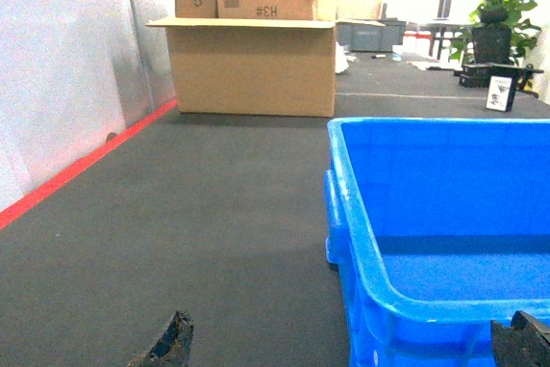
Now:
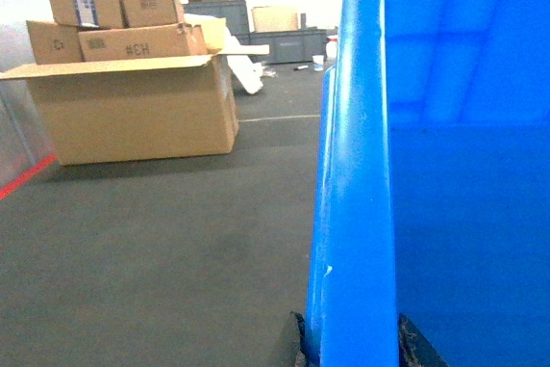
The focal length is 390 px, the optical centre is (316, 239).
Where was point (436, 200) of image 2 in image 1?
out of view
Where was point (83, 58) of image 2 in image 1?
[217, 15]
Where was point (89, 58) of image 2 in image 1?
[223, 15]
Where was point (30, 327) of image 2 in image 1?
[200, 221]
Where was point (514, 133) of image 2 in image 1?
out of view
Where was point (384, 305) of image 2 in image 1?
moved
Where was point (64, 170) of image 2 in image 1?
[184, 115]
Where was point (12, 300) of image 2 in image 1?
[176, 201]
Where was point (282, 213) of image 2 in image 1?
hidden
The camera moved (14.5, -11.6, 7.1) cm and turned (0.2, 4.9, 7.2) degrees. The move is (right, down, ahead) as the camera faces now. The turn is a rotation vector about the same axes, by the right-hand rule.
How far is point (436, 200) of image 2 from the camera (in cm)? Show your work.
Match in image 1: out of view, so can't triangulate
Estimated depth ≈ 27.2 cm
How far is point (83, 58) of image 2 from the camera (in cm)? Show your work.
Match in image 1: (217, 15)
Lens distortion: small
Corrected for the turn = (217, 15) rotated by (-0.2, -4.9, -7.2) degrees = (153, 27)
Shift in x = 153 − 83 = 70 px
Pixels from centre = 153 − 316 = -163 px
Depth = (focal length × move right − pixels from centre × move ahead) / shift = (390 × 14.5 − (-163) × 7.1) / 70 = (5655 − (-1157.3)) / 70 = 6812.3 / 70 = 97.3 cm
